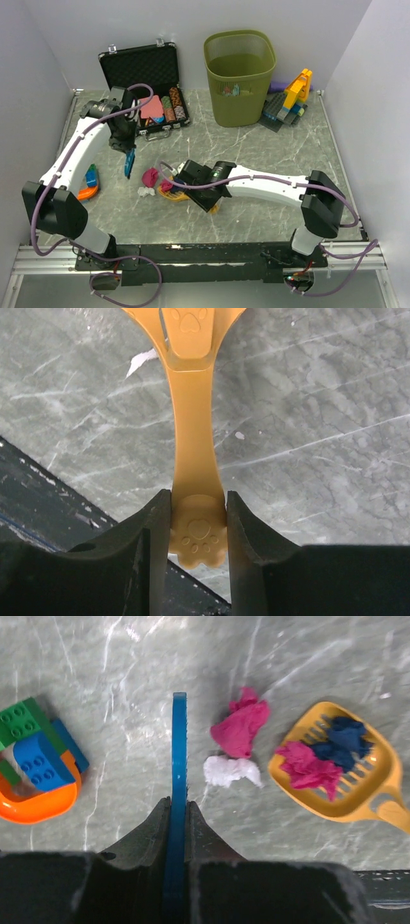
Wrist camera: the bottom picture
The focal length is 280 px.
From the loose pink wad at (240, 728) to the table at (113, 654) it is 0.146 metres.
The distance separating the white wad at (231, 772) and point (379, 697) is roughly 0.170 metres.
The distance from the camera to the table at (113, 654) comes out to 0.273 metres.
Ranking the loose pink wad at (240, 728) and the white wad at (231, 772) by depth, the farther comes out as the white wad.
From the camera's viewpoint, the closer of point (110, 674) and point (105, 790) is point (110, 674).
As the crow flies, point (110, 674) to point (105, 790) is 0.146 metres.
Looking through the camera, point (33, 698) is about 0.274 metres away.
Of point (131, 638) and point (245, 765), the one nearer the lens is point (131, 638).
